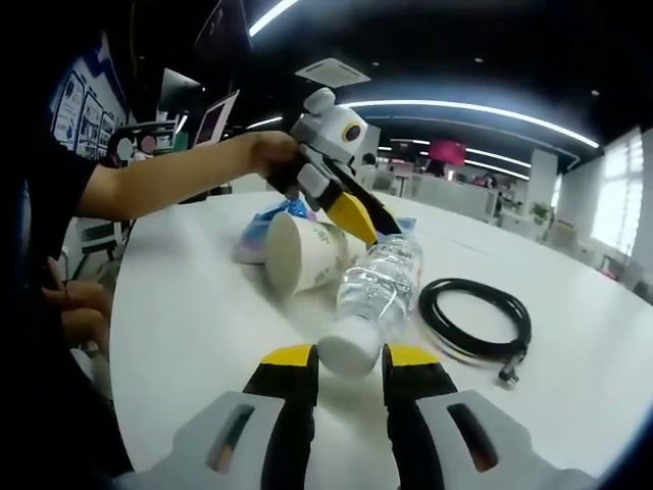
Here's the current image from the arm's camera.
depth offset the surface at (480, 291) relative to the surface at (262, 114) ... -4.3 m
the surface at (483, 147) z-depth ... 4.1 m
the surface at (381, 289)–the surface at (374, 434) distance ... 0.1 m
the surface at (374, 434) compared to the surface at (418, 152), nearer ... the surface at (374, 434)
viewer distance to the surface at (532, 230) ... 2.2 m
